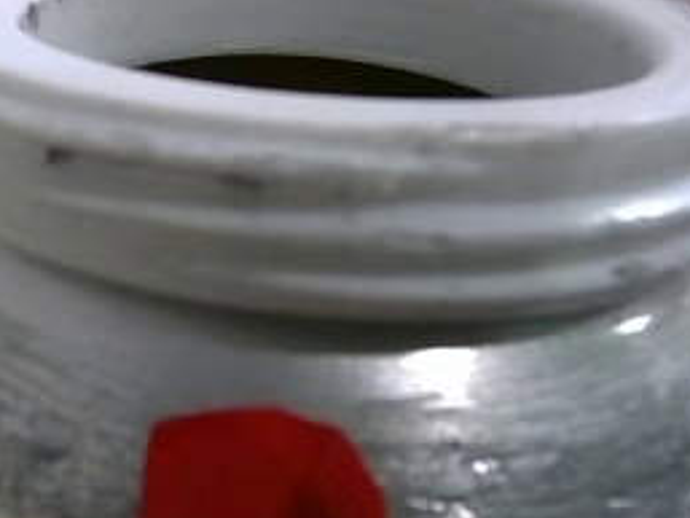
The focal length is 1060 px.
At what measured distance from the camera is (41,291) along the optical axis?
0.055 metres

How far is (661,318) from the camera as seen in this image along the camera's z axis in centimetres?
6.3

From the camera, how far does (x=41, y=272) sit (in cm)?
5.5

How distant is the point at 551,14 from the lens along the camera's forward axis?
0.068 metres

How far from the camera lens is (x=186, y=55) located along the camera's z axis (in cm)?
7.0
